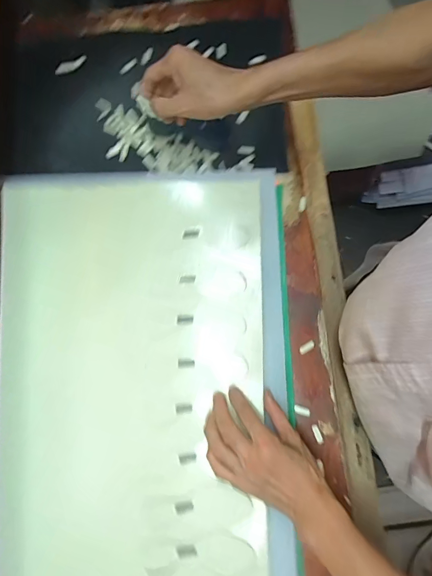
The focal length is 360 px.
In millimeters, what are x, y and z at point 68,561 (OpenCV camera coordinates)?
(-175, 326, 424)

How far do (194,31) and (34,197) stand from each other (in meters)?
0.413

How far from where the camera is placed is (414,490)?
379mm

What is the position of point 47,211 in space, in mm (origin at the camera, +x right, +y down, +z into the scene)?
(-234, -106, 495)

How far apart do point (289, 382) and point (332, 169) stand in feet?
2.469

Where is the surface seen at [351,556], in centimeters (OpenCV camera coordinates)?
(13.2, 26.2, 34.8)

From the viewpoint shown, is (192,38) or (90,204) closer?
(90,204)

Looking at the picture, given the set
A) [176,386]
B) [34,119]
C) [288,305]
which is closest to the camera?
[176,386]

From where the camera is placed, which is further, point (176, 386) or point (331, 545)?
point (176, 386)

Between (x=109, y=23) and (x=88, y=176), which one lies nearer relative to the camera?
(x=88, y=176)

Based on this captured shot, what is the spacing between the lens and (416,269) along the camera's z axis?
27.7 centimetres

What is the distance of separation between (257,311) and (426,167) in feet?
4.038

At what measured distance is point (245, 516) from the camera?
0.428 meters

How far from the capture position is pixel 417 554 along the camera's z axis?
3.427ft

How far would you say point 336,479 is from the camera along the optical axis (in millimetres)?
474

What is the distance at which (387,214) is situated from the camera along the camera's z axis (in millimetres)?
1465

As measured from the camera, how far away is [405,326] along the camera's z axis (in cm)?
29.1

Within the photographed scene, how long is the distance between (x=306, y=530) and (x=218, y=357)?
21.2 cm

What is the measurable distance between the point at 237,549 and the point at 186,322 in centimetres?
27.8

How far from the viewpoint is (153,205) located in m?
0.507

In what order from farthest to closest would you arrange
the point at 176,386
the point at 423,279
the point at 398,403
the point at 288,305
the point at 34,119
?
the point at 34,119, the point at 288,305, the point at 176,386, the point at 398,403, the point at 423,279

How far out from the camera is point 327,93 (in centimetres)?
41.9

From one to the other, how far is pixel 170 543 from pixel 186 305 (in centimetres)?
28.8
